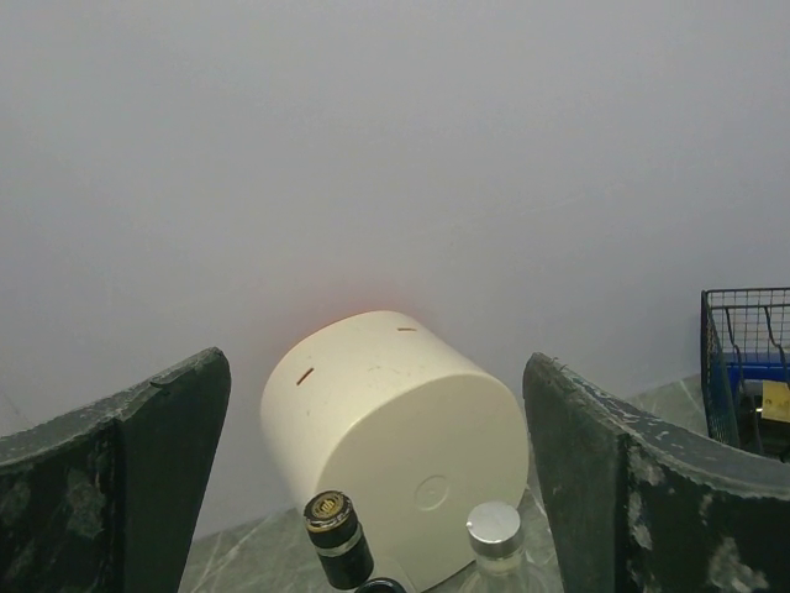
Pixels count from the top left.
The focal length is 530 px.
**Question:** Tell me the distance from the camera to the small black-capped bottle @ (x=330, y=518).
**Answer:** I'd estimate 0.294 metres.

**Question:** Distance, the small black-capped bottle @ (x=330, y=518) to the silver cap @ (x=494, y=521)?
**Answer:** My estimate is 0.100 metres.

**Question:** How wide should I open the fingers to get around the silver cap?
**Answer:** I'd estimate 0.031 metres.

